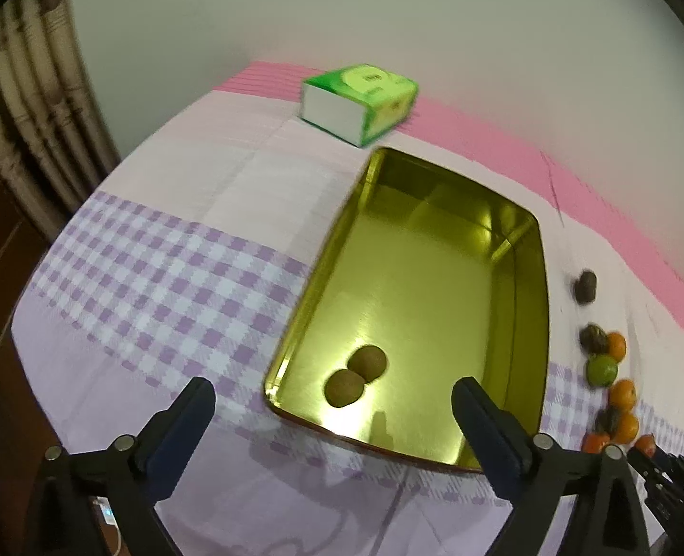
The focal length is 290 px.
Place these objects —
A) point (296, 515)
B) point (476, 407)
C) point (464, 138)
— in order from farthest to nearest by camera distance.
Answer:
point (464, 138) → point (296, 515) → point (476, 407)

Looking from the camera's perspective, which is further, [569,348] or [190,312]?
[569,348]

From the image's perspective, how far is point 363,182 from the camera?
24.4 centimetres

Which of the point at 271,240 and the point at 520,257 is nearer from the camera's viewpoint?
the point at 271,240

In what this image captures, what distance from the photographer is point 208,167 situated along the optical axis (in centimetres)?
27.5

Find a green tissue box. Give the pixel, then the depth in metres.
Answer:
(359, 102), 0.273 metres

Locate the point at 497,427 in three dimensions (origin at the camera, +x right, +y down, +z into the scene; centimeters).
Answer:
(4.8, 4.4, 7.2)

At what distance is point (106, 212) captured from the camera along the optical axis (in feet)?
0.764

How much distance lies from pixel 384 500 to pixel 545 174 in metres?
0.494

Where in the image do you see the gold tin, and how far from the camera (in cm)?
(543, 277), 21.1 cm

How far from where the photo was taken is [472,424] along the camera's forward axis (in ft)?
0.282

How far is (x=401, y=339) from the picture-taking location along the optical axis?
8.27 inches

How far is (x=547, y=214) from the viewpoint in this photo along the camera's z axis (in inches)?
12.74

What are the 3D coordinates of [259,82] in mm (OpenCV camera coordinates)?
(-130, -320, 391)

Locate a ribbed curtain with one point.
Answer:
(25, 114)

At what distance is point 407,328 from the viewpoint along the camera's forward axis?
21.5 cm

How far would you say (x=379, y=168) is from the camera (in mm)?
258

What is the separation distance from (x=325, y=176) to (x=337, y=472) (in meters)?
0.259

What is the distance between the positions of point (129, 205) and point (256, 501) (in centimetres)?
29.2

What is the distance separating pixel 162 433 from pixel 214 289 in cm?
15.4
